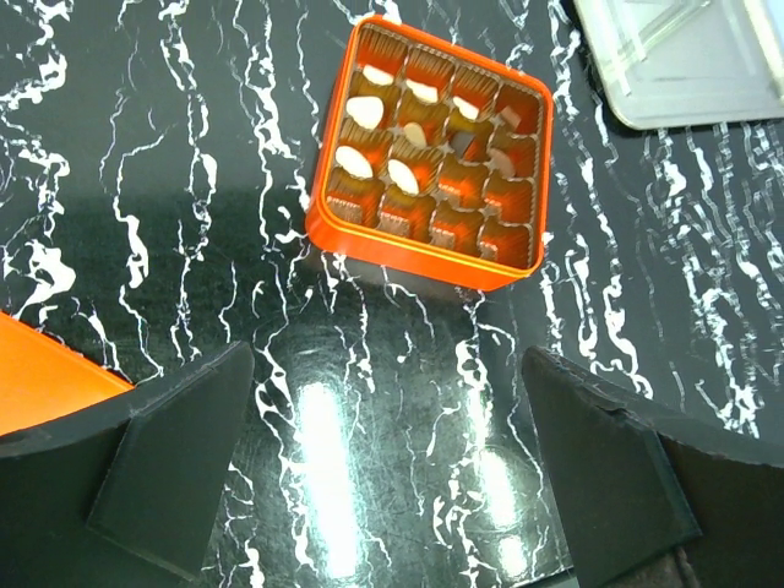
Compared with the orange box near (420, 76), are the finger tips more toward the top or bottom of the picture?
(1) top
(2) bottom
2
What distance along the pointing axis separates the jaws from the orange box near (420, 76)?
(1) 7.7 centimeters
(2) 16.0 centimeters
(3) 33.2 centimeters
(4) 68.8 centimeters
3
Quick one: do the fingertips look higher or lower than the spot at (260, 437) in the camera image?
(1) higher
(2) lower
1
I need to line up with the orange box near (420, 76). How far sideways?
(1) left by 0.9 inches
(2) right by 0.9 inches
2
